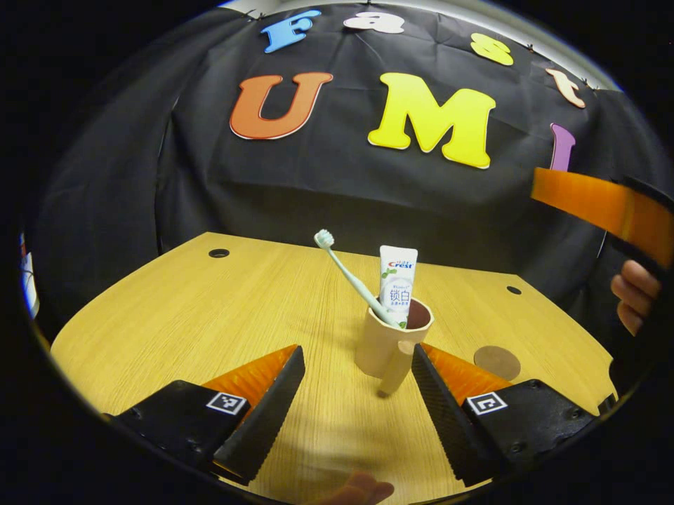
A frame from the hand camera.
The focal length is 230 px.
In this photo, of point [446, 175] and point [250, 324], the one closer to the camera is point [250, 324].
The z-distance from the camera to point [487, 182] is 49.4 cm.
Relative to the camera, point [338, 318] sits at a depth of 33.6 cm.
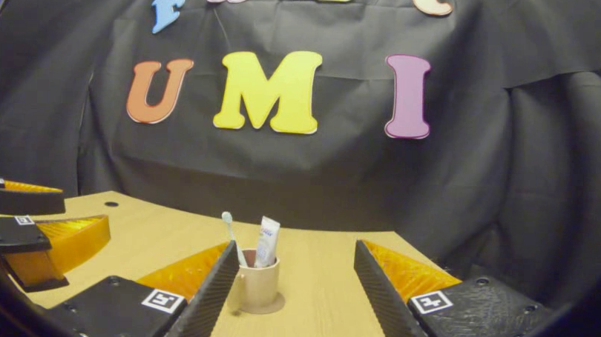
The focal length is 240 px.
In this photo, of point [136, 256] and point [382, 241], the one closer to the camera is point [136, 256].
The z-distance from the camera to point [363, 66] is 69.2 cm.
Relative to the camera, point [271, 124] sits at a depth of 75.9 cm.
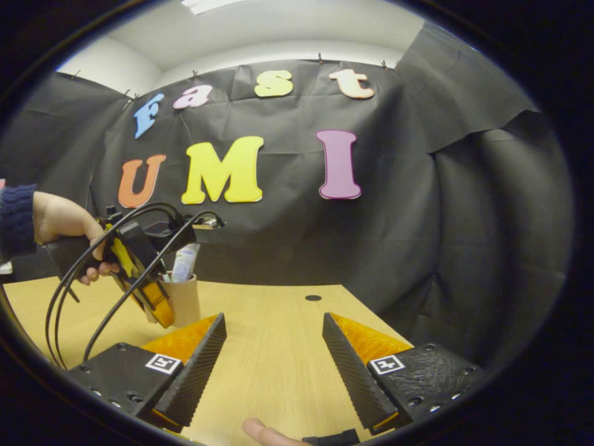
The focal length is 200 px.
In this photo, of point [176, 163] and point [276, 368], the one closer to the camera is point [276, 368].
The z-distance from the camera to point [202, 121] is 78.4 cm.
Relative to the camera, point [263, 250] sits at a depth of 73.1 cm.
